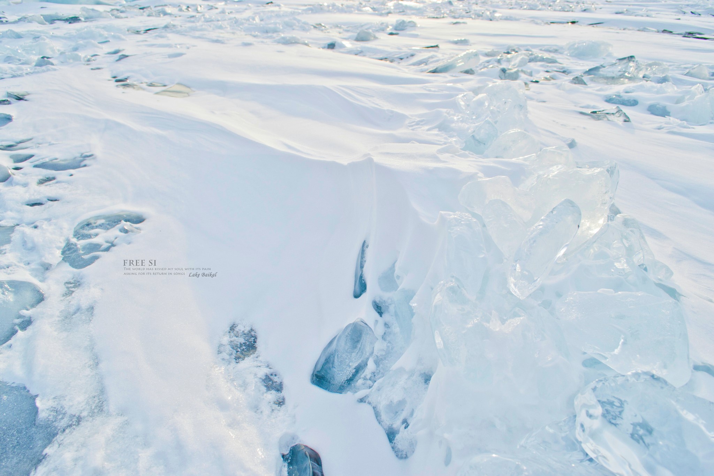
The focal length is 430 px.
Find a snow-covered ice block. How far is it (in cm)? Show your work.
Position in the image: (628, 331)
Edge pixels: (555, 305), (688, 354)
Apparent span = √((688 - 555)² + (354 - 305)²) = 142 px
Actual span ≈ 40.6 cm
Depth = focal length · actual span / apparent span = 430 · 40.6 / 142 = 122.9 cm
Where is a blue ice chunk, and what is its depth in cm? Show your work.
Position in the image: (344, 358)
Edge pixels: (323, 388), (367, 325)
Apparent span = √((367 - 323)² + (388 - 325)²) = 77 px
Actual span ≈ 27.7 cm
Depth = focal length · actual span / apparent span = 430 · 27.7 / 77 = 154.7 cm
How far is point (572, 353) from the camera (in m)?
1.342
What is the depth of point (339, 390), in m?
1.521
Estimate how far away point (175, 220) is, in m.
2.153
